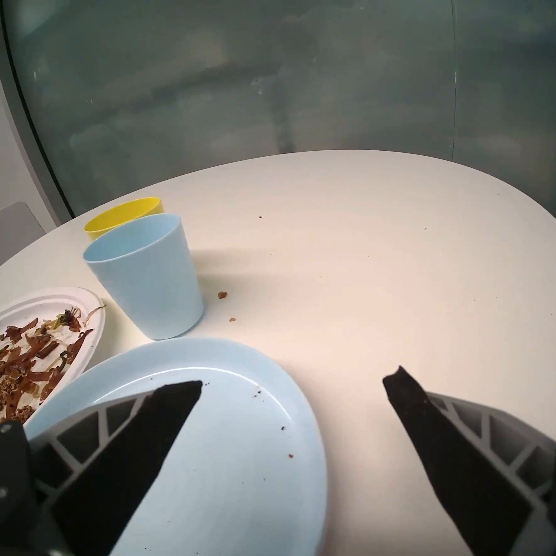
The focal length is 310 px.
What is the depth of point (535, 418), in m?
0.14
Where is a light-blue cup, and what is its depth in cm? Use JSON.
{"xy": [141, 263], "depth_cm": 19.5}
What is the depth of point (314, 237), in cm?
34.9
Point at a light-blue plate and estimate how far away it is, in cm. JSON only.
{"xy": [222, 540], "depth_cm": 12.5}
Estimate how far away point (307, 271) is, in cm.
29.4
